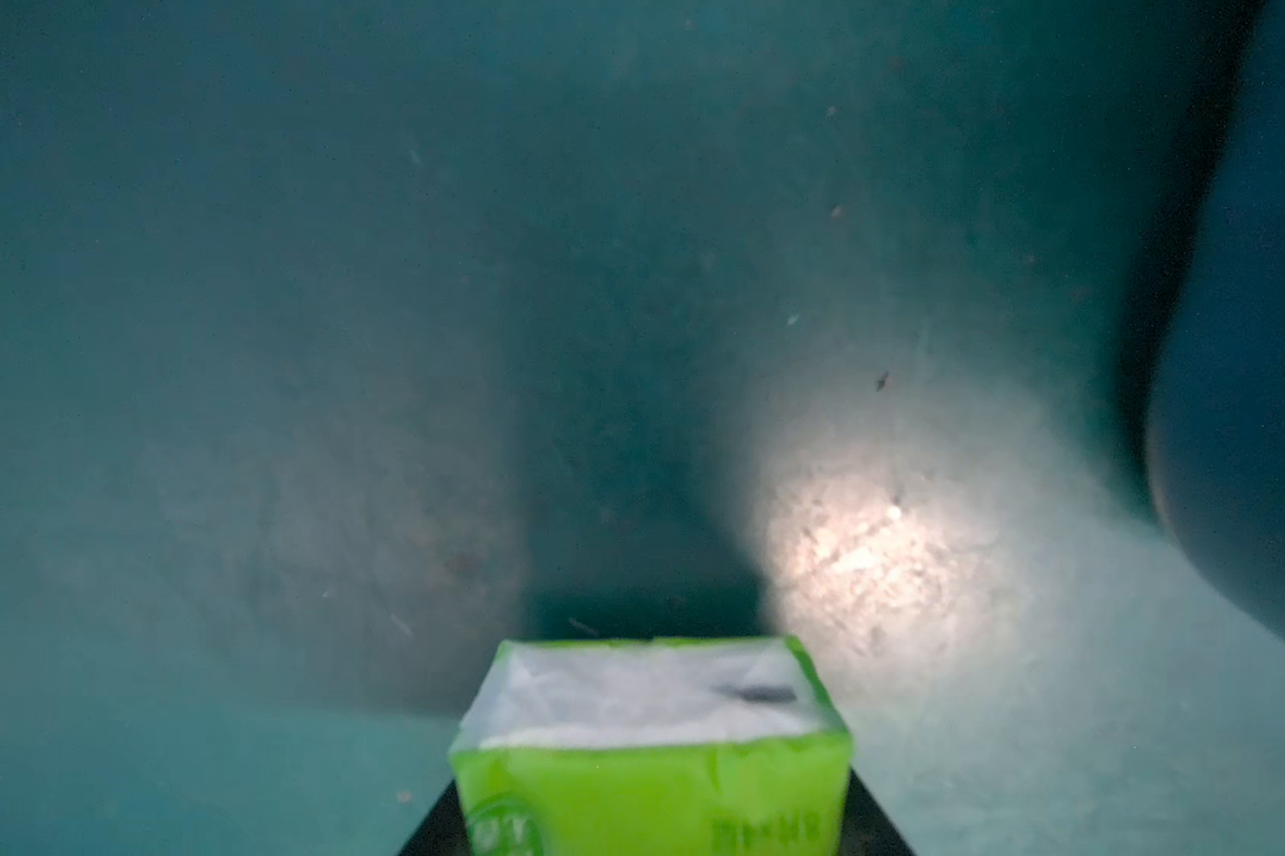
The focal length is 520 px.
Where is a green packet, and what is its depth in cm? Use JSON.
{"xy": [671, 745], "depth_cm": 6.3}
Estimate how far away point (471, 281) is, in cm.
7.2
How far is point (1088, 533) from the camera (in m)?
0.086
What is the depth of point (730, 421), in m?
0.079
